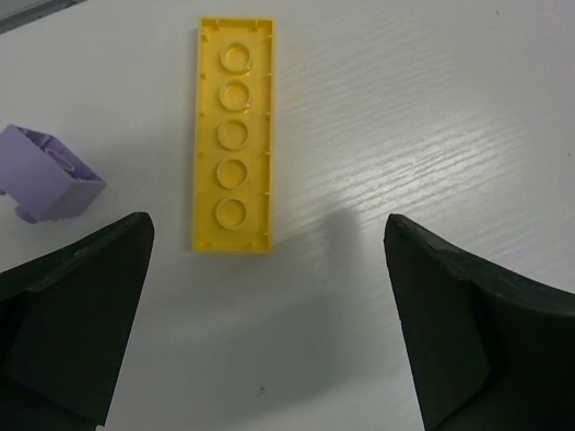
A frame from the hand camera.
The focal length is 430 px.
(1) In a frame centered on the long yellow lego at 232,221 with image x pointing right, is the x coordinate of the purple lego at 28,164 positive or negative?
Solution: Negative.
(2) If sunlight bounced off a mirror at the long yellow lego at 232,221 and landed on the purple lego at 28,164, which way in the frame would the reflected light travel, left or right?
Solution: Left.
